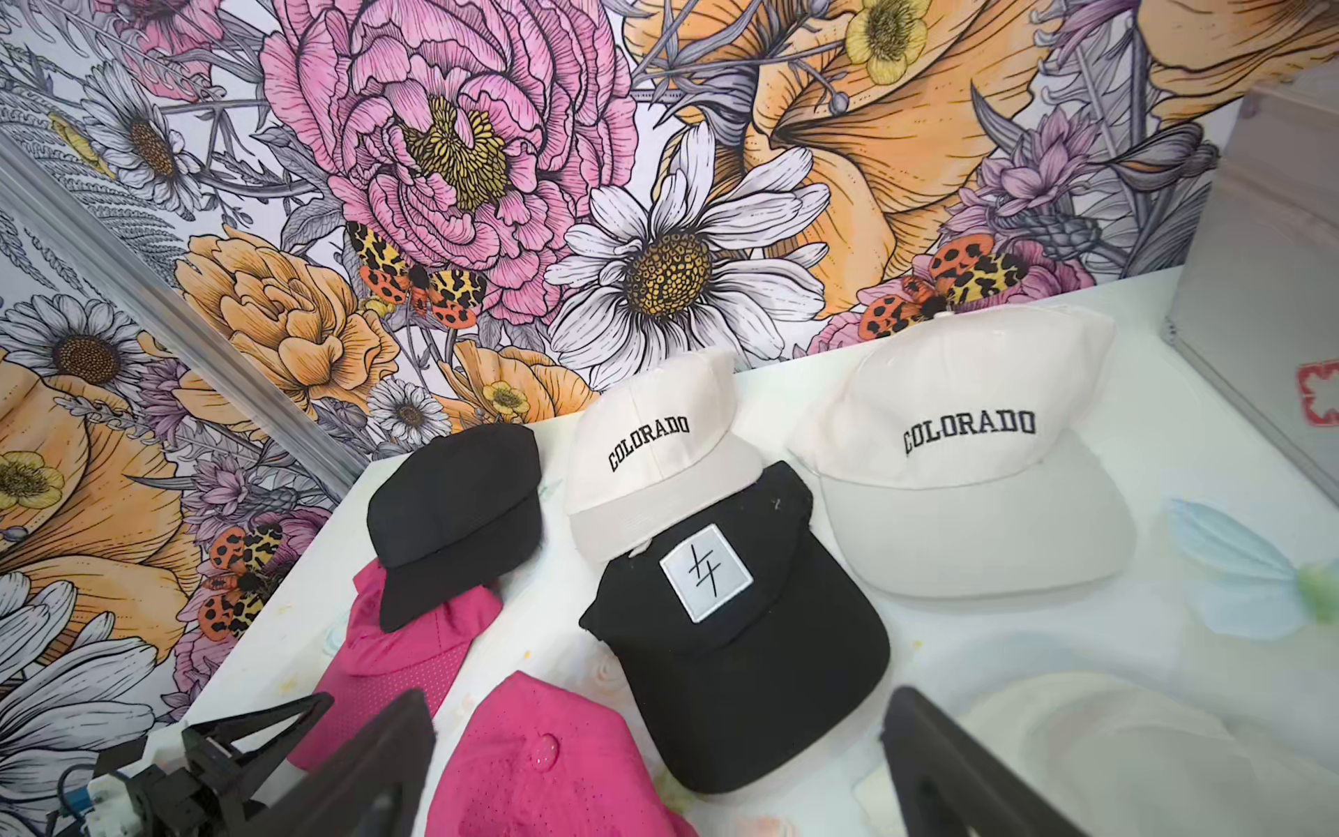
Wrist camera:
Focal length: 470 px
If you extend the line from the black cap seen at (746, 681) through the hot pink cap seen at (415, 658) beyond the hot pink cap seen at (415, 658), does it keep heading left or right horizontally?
left
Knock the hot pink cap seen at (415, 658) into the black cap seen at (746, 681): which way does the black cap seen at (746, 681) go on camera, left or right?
right
